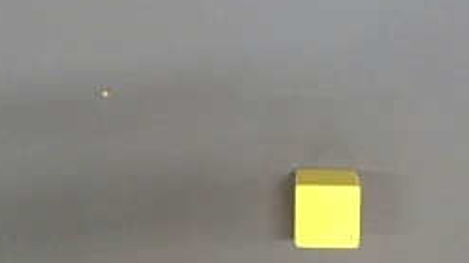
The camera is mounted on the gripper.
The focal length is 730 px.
width of the yellow block ... 5.0 cm
the yellow block z-depth ... 55.3 cm
